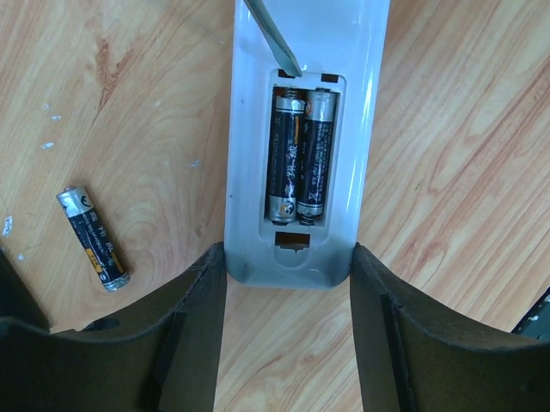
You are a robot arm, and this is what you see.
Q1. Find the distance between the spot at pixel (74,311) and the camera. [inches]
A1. 6.3

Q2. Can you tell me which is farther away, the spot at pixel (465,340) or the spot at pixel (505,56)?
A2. spot at pixel (505,56)

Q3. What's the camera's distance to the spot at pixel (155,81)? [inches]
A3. 5.3

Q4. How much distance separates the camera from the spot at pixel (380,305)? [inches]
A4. 3.8

